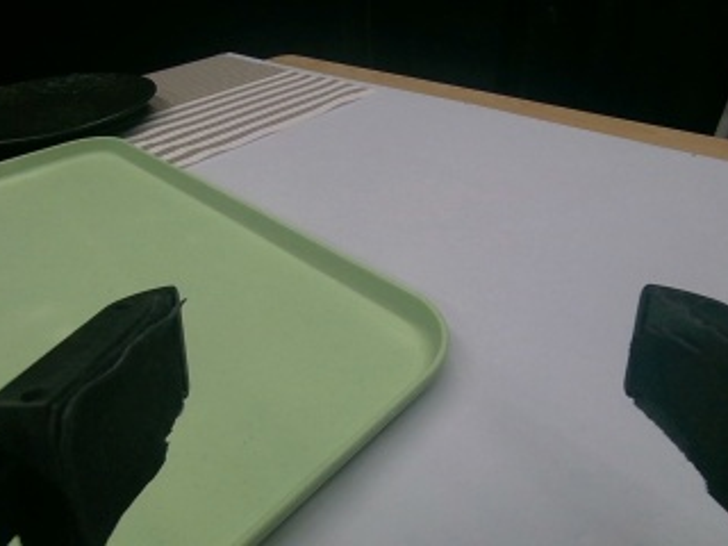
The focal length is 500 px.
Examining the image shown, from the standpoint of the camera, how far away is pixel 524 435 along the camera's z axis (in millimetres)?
183

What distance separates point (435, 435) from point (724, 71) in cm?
158.8

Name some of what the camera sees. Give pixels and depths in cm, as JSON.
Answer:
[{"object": "plate", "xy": [32, 108], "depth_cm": 49.1}]

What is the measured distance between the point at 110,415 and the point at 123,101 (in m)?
0.50

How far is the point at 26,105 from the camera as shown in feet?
1.64

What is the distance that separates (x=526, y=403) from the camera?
0.637 ft

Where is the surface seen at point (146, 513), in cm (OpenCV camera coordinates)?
(-7.1, 7.8, 15.9)

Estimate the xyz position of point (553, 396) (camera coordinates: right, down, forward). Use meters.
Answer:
(0.076, 0.049, 0.197)

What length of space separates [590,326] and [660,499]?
0.273ft

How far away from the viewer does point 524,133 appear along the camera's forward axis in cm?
41.7

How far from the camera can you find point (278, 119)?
462 millimetres

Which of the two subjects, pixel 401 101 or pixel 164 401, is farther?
pixel 401 101

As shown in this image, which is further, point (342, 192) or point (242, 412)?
point (342, 192)

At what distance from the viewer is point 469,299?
0.808 feet

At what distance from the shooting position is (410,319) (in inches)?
8.85

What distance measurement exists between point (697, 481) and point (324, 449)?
0.419 ft

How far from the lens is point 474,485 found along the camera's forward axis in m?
0.17

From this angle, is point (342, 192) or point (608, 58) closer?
point (342, 192)
